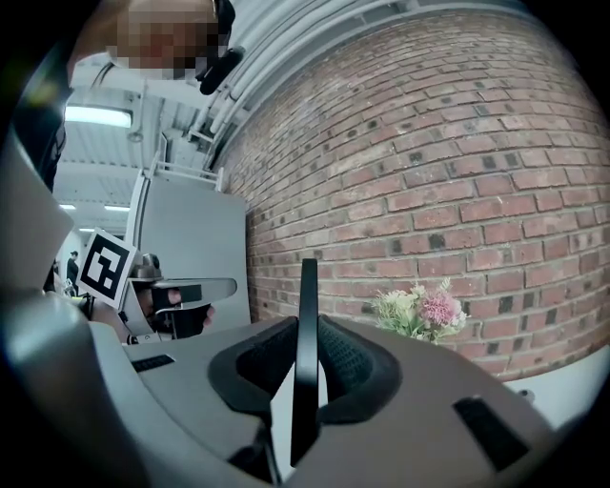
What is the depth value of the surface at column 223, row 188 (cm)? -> The camera sees the surface at column 223, row 188 at a depth of 131.2 cm.
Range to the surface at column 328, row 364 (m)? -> The range from the camera to the surface at column 328, row 364 is 0.083 m.
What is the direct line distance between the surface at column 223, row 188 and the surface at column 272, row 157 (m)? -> The Euclidean distance from the surface at column 223, row 188 to the surface at column 272, row 157 measures 0.852 m.
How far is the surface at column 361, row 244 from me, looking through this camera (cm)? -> Along the camera's viewing axis, the surface at column 361, row 244 is 42.0 cm out.
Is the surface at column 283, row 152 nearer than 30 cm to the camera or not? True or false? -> False
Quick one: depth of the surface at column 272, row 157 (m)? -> Seen from the camera, the surface at column 272, row 157 lies at a depth of 0.765 m.
